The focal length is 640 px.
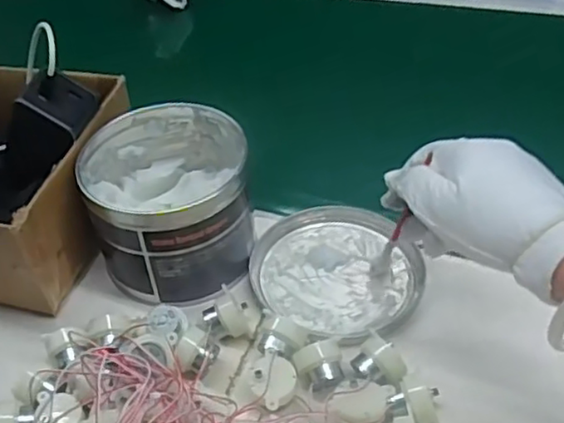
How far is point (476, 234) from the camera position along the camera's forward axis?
37.7cm

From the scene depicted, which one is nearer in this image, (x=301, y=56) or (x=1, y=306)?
(x=1, y=306)

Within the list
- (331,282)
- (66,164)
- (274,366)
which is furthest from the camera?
(331,282)

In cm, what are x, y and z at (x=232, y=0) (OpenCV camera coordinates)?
(-8.0, -32.1, 99.9)

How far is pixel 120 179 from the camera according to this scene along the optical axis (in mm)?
530

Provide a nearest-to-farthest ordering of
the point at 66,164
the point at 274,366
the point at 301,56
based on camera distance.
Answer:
the point at 274,366 → the point at 66,164 → the point at 301,56

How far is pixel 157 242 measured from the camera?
438 mm

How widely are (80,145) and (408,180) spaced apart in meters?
0.24

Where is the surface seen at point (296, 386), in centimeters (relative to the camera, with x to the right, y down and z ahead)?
(0.9, 11.7, 42.7)

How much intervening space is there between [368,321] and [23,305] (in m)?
0.27

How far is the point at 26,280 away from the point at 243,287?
0.16 meters

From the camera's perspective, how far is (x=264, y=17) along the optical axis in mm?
1016

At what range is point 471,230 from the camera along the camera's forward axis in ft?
1.24

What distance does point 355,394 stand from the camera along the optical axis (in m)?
0.41

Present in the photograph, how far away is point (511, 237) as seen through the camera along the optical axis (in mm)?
368

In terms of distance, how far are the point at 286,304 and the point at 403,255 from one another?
0.10 metres

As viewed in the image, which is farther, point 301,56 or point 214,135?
point 301,56

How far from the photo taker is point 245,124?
3.517ft

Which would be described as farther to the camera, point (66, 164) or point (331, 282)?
point (331, 282)

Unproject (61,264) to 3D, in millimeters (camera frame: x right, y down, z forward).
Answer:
(-172, 41, 475)

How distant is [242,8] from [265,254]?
23.37 inches

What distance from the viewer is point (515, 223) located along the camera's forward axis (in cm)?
36.7

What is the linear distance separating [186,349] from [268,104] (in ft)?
2.27
